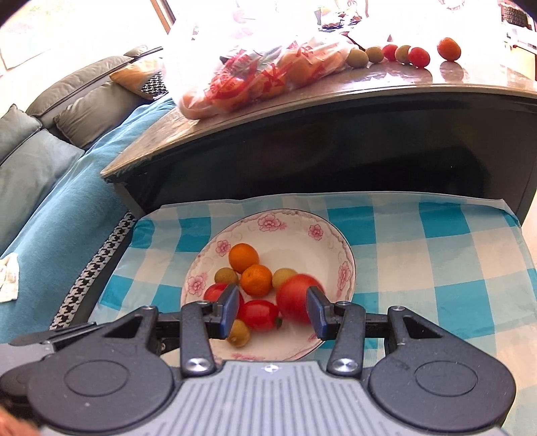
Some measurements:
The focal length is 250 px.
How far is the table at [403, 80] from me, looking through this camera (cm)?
18.2 centimetres from the camera.

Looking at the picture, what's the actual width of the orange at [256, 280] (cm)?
I'd say 3.3 centimetres.

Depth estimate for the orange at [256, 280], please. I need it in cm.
Roughly 24.3 centimetres.

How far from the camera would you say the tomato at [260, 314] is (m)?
It's roughly 0.217 metres from the lens.

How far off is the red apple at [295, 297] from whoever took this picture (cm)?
Depth: 20.3 centimetres.

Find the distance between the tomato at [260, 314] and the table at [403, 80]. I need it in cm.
About 26.1 centimetres apart.

